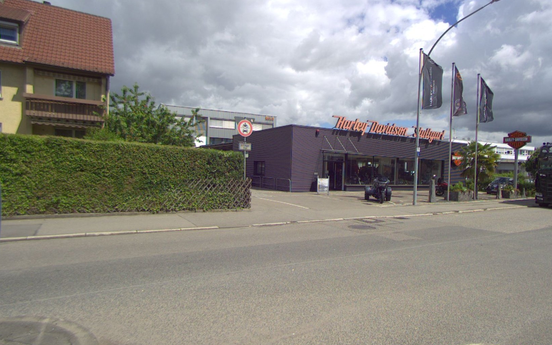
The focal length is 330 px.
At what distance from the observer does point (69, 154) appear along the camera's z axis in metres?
9.02

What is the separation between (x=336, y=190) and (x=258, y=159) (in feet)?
28.2

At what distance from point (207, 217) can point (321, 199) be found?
7952mm

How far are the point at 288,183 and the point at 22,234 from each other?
16.5 m

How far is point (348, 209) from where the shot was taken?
1293 cm

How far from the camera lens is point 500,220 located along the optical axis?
1148 cm

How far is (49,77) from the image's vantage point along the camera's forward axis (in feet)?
63.2

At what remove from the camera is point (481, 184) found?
32.0m

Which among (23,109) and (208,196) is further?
(23,109)

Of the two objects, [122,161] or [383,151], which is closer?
[122,161]

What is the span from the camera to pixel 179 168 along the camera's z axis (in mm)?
10566

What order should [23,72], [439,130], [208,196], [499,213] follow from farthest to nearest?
[439,130] → [23,72] → [499,213] → [208,196]

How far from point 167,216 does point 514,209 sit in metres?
15.8

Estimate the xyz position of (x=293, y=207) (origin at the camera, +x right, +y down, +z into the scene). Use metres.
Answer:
(0.68, 1.30, 12.77)

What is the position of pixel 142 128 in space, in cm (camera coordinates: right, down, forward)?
(-772, -244, 1958)

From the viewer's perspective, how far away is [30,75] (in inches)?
740

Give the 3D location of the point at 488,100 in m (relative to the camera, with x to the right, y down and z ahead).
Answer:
(14.44, -4.71, 22.17)

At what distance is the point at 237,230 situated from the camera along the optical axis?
8107 mm

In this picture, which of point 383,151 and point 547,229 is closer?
point 547,229

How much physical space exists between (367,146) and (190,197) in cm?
1805

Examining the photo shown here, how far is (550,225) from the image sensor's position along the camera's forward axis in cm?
1060

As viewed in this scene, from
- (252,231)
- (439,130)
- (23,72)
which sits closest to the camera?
(252,231)

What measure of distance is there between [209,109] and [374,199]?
151 feet
